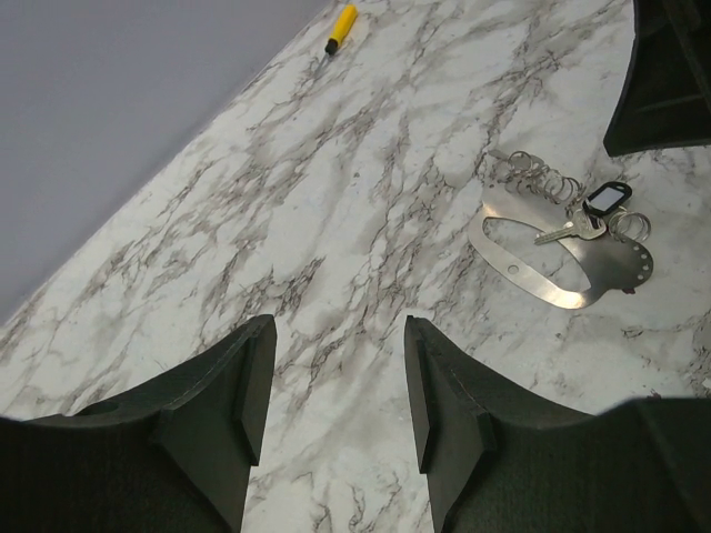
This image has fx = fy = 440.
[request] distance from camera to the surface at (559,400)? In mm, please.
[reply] 293 millimetres, roughly.
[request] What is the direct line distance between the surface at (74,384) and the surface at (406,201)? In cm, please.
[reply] About 39.5 centimetres apart.
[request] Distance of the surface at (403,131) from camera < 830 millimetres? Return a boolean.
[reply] True
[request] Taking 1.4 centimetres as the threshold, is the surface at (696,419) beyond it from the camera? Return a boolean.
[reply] True
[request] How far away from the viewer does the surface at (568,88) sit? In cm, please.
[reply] About 42.8 centimetres from the camera.
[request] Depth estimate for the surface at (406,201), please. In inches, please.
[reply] Looks like 16.7 inches.
